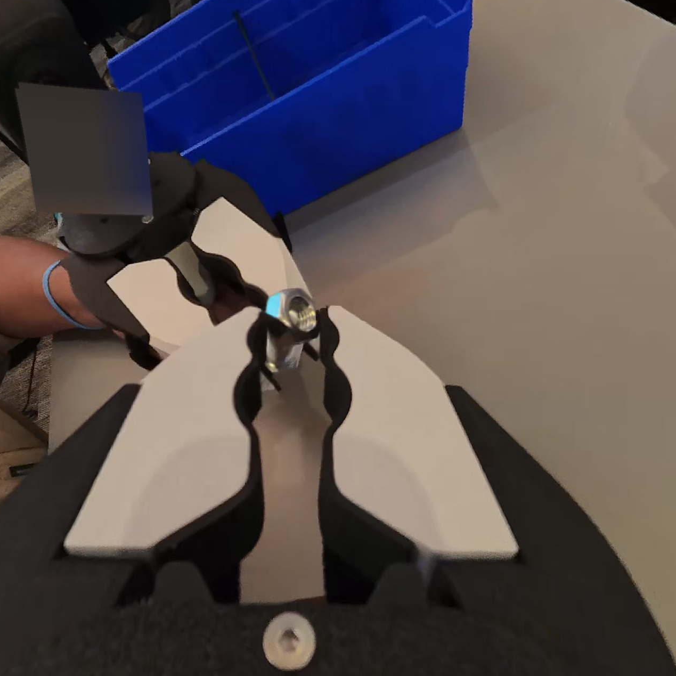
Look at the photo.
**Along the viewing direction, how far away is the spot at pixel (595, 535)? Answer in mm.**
The spot at pixel (595, 535) sits about 69 mm away.

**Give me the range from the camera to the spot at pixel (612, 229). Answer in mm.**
Maybe 289 mm.

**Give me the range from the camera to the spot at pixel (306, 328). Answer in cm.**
Its depth is about 13.3 cm.

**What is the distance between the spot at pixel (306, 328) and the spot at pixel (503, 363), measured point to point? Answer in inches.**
I'd say 6.8 in.

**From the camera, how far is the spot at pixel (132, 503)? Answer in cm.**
I'd estimate 6.5 cm.

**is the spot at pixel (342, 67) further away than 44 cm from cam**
no

